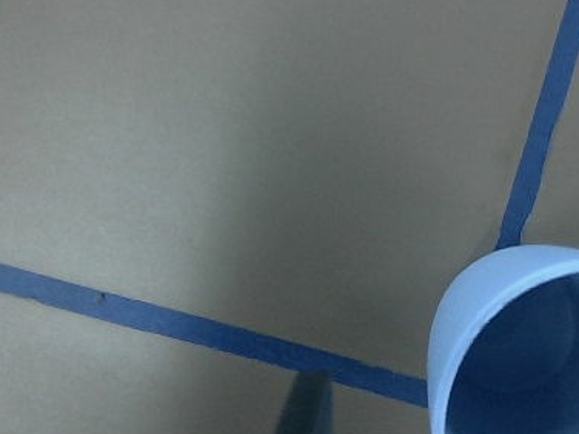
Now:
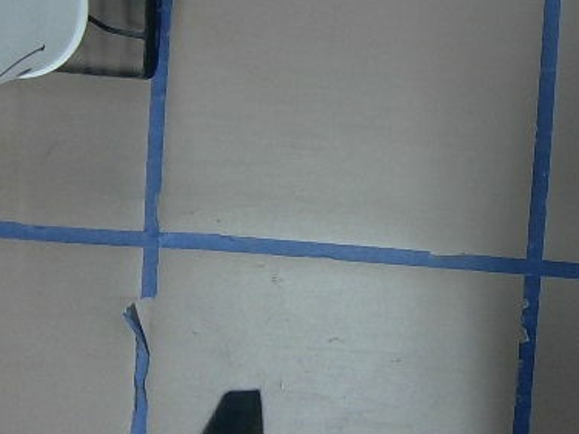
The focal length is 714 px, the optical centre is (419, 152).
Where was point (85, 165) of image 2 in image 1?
out of view
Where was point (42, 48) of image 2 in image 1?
out of view
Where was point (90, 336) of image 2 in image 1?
out of view
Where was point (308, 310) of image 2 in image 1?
out of view
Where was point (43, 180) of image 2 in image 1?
out of view
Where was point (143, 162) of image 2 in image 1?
out of view
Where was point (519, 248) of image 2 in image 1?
out of view
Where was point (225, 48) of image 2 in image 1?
out of view
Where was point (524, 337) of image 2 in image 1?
out of view
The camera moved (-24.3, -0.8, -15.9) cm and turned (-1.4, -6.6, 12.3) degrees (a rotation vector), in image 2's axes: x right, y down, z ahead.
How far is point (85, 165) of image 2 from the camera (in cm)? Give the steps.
Same point in image 1: out of view, so can't triangulate
Estimated depth: about 45.3 cm
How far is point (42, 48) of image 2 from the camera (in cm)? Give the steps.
Same point in image 1: out of view, so can't triangulate
Estimated depth: about 35.1 cm
